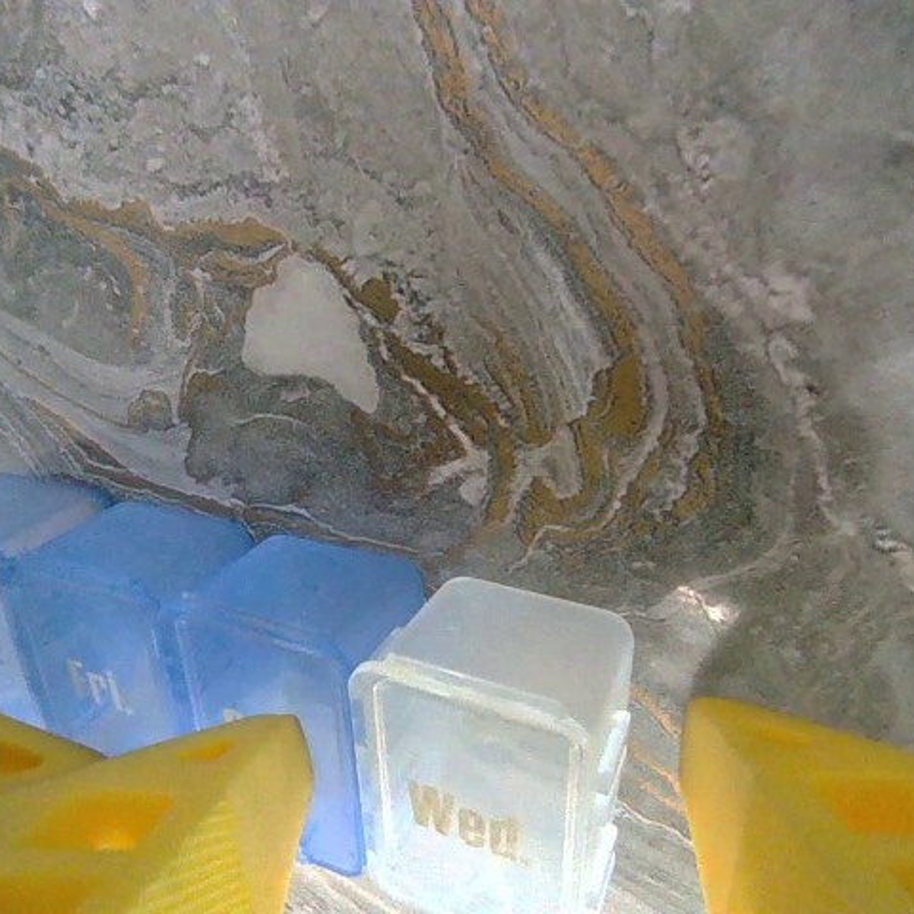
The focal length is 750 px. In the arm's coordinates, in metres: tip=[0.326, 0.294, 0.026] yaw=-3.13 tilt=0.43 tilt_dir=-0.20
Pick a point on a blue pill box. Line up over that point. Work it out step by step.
Blue pill box: at (277, 633)
Going straight down, the gripper lands at: (492, 739)
Error right in the picture ≈ -0.024 m
Error up in the picture ≈ 0.015 m
Picture right, in the arm's axes = (cos(yaw), sin(yaw)) = (cos(-3.13), sin(-3.13)) = (-1.000, -0.012)
Picture up, in the arm's axes = (-sin(yaw), cos(yaw)) = (0.012, -1.000)
Move = error right * picture right + error up * picture up = -0.024 * (-1.000, -0.012) + 0.015 * (0.012, -1.000) = (0.024, -0.015) m
Goal = tip + move = (0.326, 0.294) + (0.024, -0.015) = (0.350, 0.279) m
Distance to move = sqrt(0.024^2 + (-0.015)^2) = 0.028 m
Lined up to begin with (within 0.02 m)? 0.028 >= 0.02, so no
